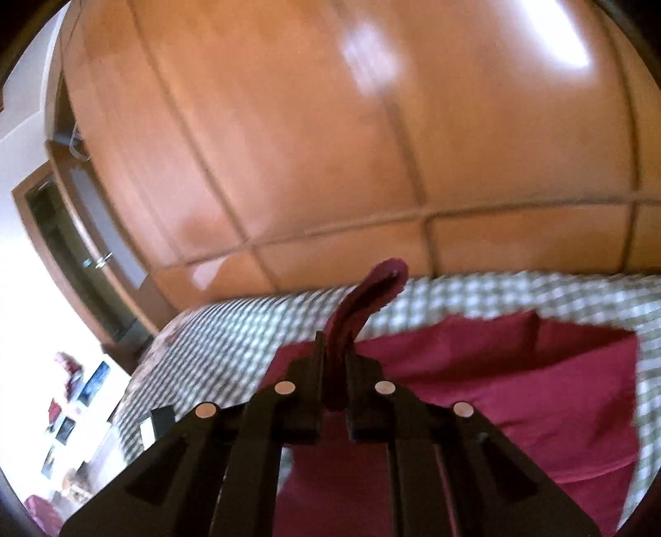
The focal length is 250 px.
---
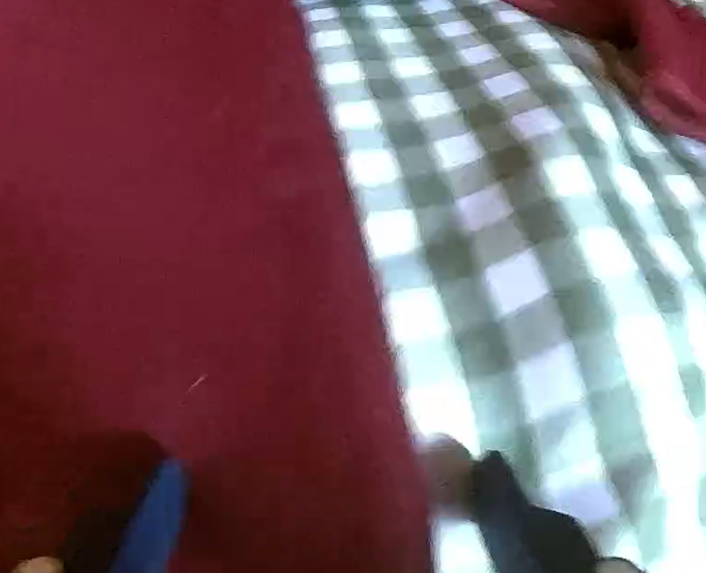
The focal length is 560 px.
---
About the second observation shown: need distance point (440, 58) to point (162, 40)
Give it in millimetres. ~120 mm
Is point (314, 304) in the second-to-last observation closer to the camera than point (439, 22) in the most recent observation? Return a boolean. false
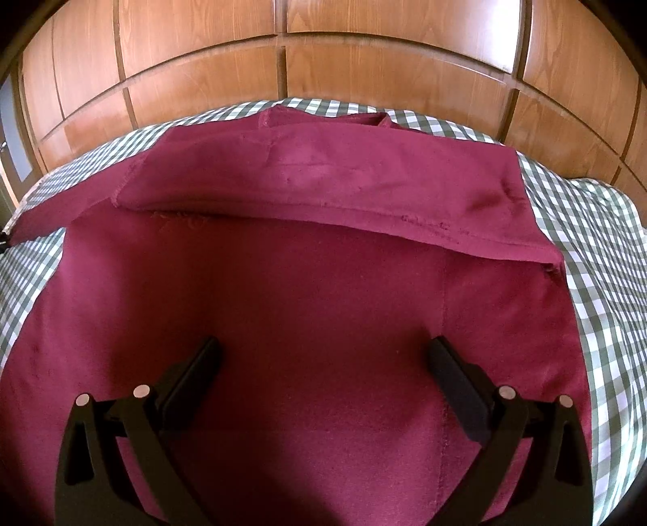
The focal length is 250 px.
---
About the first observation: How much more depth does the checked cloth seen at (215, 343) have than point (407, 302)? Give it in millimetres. ~177 mm
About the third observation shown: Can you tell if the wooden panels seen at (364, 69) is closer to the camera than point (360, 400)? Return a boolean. false
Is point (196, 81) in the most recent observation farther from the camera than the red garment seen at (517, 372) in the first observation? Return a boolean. true
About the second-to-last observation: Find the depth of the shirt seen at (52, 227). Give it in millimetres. ~159 mm
